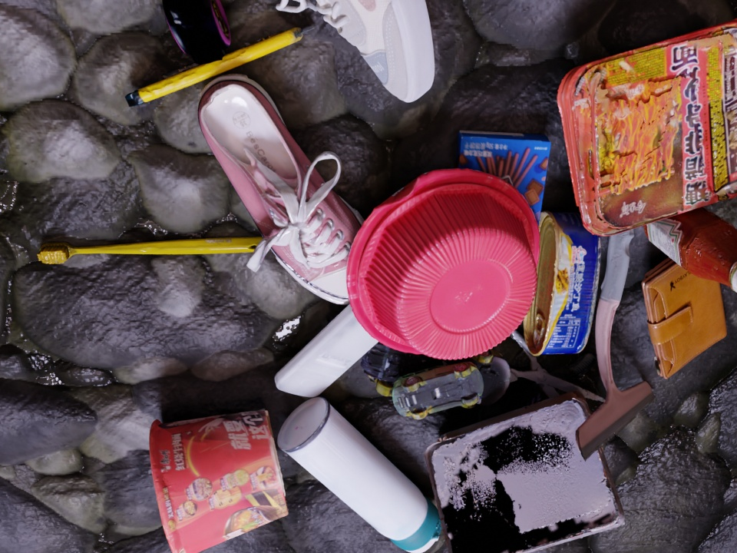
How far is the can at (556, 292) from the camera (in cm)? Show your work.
Edge pixels: (575, 213), (552, 354)
Physical size ≈ 14.3 cm
Apparent size = sqrt((575 - 552)^2 + (354 - 213)^2) = 143 px
Focal length ≈ 700 px
Distance = focal length * physical size / apparent size = 700 * 14.3 / 143 = 70.0 cm
